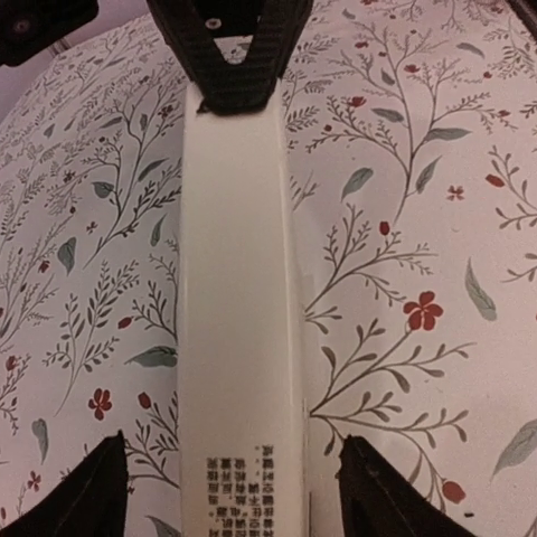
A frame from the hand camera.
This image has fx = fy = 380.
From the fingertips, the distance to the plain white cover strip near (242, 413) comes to 2.3 centimeters.
